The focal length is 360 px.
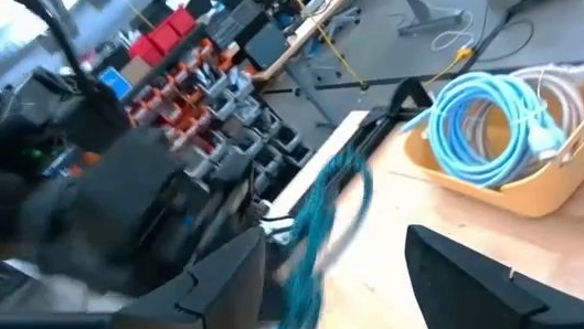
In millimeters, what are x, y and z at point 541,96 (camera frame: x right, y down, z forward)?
(274, -75, 387)

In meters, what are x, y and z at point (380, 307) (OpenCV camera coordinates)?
(0.111, 0.179, 0.438)

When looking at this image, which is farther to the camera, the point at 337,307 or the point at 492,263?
the point at 337,307

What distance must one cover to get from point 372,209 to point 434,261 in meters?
0.505

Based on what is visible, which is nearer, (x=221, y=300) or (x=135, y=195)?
(x=221, y=300)

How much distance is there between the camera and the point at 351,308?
468 mm

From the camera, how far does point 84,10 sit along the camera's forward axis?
366.7 centimetres

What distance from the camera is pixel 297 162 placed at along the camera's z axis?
2.413m

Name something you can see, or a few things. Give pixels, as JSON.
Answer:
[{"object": "blurred cable", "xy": [315, 237]}]

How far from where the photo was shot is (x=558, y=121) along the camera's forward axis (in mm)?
373

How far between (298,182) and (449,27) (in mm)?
2516

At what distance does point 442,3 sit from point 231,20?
5.973ft

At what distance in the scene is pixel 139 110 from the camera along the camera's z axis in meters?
2.079

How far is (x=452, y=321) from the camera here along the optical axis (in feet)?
0.254

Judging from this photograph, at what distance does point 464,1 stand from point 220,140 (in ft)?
7.076

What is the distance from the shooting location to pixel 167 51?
213.4cm

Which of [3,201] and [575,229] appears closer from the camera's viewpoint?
[3,201]

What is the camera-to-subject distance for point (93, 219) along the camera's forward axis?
18.0 cm
